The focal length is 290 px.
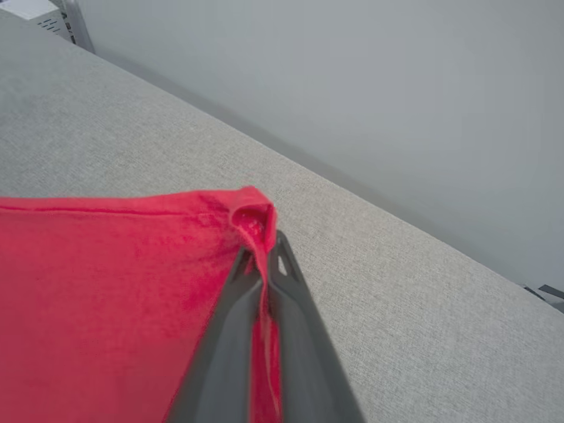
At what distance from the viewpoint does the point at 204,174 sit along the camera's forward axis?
285mm

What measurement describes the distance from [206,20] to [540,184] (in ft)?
1.762

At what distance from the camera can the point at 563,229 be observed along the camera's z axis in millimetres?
423

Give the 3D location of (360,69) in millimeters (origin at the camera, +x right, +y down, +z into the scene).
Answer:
(105, -192, 397)

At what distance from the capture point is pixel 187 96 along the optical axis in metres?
0.615

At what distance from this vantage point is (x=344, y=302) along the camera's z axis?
0.838 feet

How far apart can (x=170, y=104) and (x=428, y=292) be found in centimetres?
34.3

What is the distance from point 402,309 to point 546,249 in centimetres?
35.2

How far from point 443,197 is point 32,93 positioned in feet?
1.903

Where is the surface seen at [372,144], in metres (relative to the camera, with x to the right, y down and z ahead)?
(0.144, -0.107, 0.477)

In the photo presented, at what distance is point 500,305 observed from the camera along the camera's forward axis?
0.305m

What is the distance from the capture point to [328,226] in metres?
0.295

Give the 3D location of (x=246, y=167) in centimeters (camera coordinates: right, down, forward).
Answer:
(-3.9, -4.8, 30.8)

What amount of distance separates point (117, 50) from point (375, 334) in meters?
0.765

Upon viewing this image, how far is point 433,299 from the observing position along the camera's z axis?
0.931 feet

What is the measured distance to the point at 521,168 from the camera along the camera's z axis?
0.391 m

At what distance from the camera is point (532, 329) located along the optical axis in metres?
0.301

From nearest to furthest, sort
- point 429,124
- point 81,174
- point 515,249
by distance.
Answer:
point 81,174
point 429,124
point 515,249

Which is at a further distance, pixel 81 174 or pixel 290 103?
pixel 290 103

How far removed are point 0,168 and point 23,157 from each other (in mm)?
20

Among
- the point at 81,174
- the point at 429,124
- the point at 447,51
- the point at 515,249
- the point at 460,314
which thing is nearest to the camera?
the point at 81,174

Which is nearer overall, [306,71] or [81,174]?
[81,174]

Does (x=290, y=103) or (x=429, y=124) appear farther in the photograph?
(x=290, y=103)
